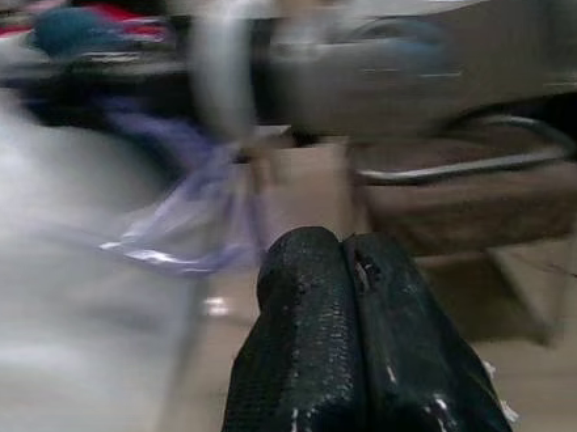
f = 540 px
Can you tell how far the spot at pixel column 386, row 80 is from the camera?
Around 19.5cm.
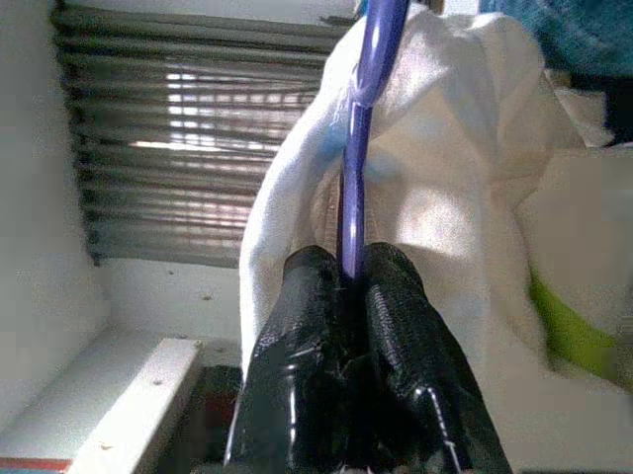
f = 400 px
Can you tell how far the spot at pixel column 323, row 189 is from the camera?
Around 10.2cm.
